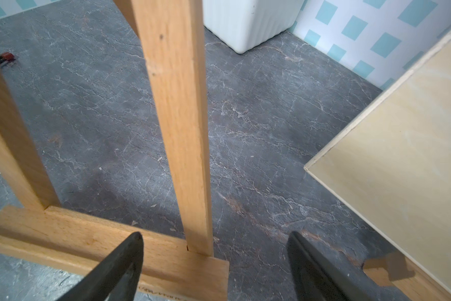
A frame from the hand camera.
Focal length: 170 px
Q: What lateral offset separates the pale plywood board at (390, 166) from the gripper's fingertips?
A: Right by 6 inches
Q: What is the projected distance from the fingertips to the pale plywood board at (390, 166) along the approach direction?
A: 2 inches
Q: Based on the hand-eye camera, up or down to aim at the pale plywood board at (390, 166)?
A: Up
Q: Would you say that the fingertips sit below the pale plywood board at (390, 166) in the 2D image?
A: Yes
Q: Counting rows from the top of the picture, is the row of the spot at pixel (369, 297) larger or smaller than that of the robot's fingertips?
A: Larger
